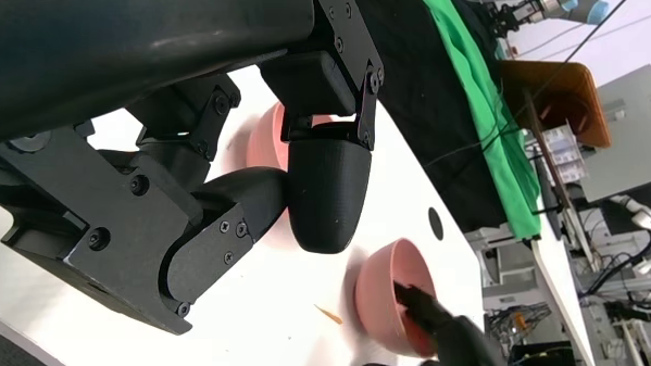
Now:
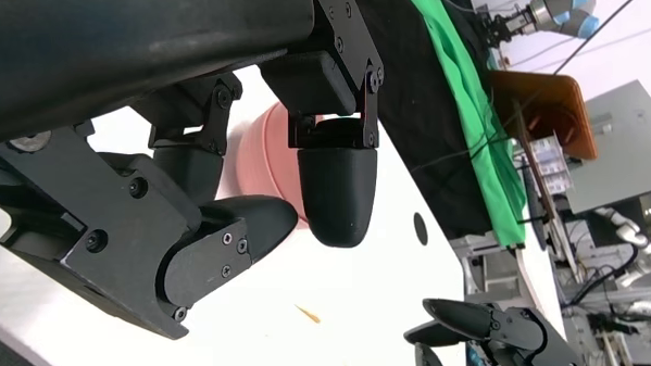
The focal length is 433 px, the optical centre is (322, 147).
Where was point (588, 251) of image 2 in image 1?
[603, 239]
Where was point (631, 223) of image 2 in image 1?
[647, 209]
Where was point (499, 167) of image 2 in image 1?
[511, 158]
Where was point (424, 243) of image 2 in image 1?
[440, 238]
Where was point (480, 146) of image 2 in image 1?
[492, 137]
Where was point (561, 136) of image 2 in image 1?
[574, 124]
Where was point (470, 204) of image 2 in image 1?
[483, 197]
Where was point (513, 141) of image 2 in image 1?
[524, 132]
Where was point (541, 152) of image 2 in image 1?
[554, 142]
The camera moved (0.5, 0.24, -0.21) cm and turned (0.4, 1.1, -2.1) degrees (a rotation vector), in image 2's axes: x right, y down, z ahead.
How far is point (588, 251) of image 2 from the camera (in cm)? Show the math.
Same point in image 1: (603, 239)
Lens distortion: small
Without the rotation = (603, 239) rotated by (-0.4, -1.1, 2.1) degrees = (588, 251)
Disparity in x = 588 - 588 = 0 px, too small to triangulate
Estimated depth ~ 273.7 cm
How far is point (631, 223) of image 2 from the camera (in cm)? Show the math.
Same point in image 1: (647, 209)
Lens distortion: small
Without the rotation = (647, 209) rotated by (-0.4, -1.1, 2.1) degrees = (632, 223)
Disparity in x = 632 - 631 = 1 px, too small to triangulate
Estimated depth ~ 240.1 cm
